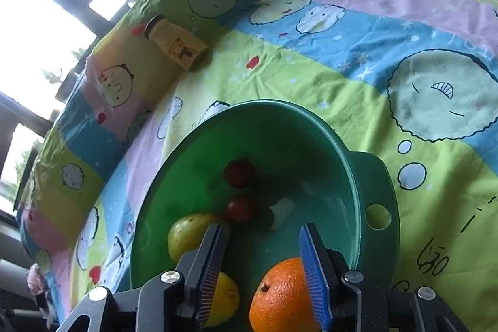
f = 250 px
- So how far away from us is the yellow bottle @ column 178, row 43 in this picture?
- roughly 42.7 centimeters
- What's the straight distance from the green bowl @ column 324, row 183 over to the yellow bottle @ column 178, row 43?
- roughly 40.7 centimeters
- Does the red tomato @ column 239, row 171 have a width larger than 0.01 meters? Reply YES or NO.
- YES
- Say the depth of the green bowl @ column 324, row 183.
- roughly 18.9 centimeters
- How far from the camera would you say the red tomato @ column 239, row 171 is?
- roughly 23.6 centimeters
